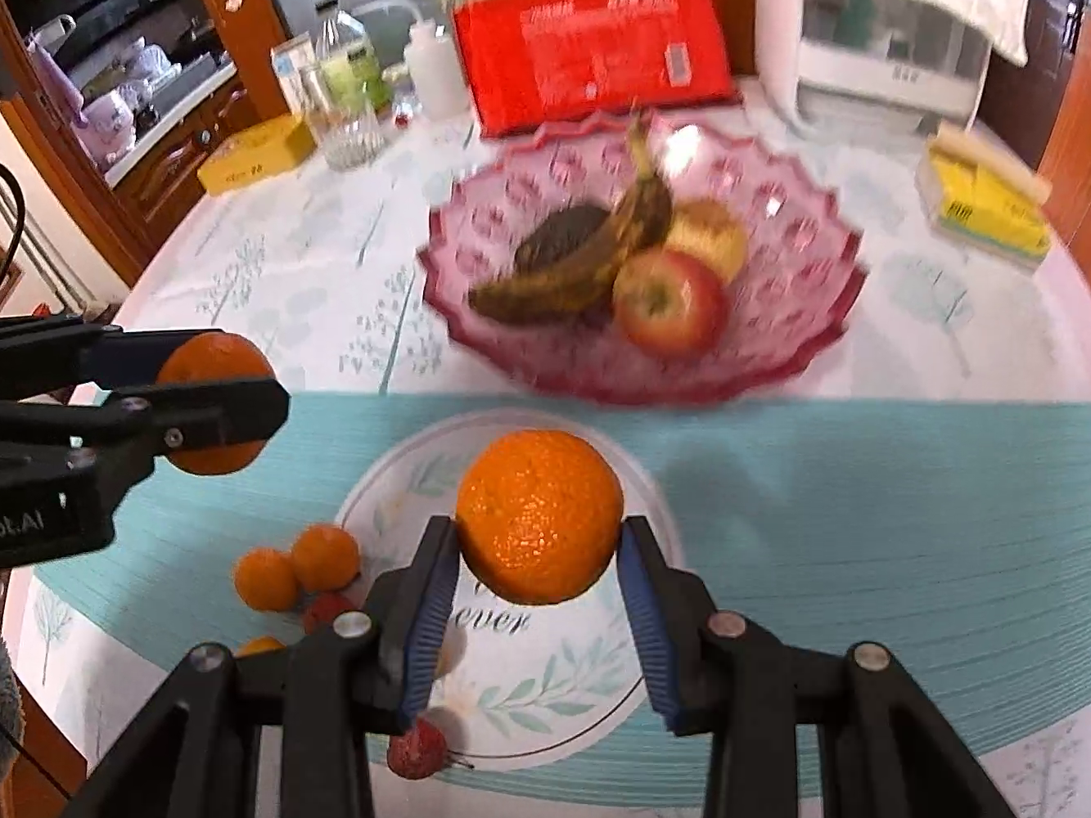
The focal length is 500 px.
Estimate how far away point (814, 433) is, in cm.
26.5
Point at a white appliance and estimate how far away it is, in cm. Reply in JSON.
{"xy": [860, 33], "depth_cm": 30.9}
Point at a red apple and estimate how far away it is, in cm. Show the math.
Position in the image: (669, 303)
Edges: (614, 282), (725, 327)
Size in the image = √((725 - 614)² + (327 - 282)²) = 120 px
Physical size ≈ 6.4 cm
Depth = focal length · physical size / size in the image = 500 · 6.4 / 120 = 26.7 cm
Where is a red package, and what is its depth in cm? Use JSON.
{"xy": [569, 51], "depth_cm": 41.6}
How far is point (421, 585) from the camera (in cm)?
8.9
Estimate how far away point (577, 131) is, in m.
0.362
